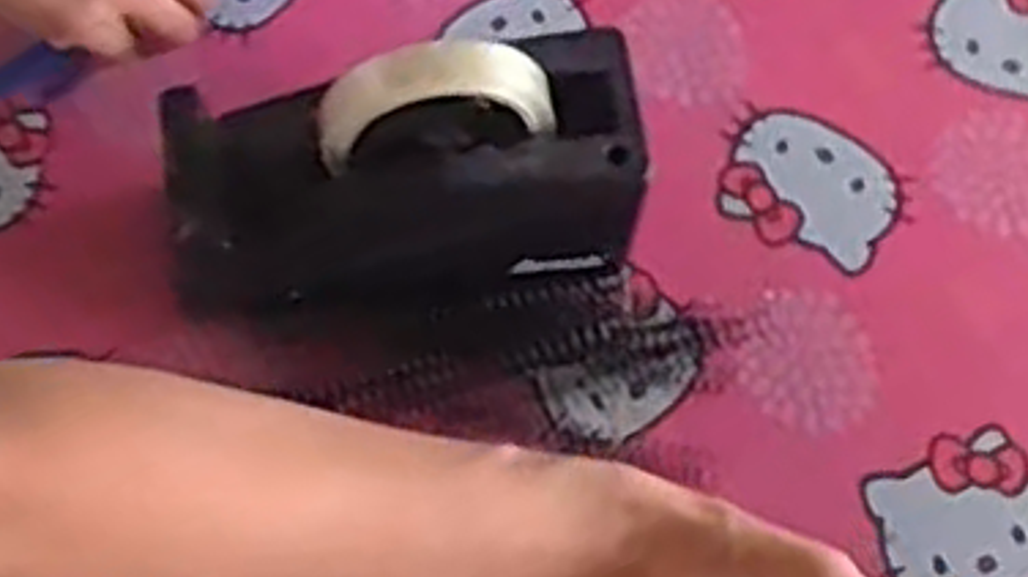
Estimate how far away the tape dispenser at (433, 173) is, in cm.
64.1
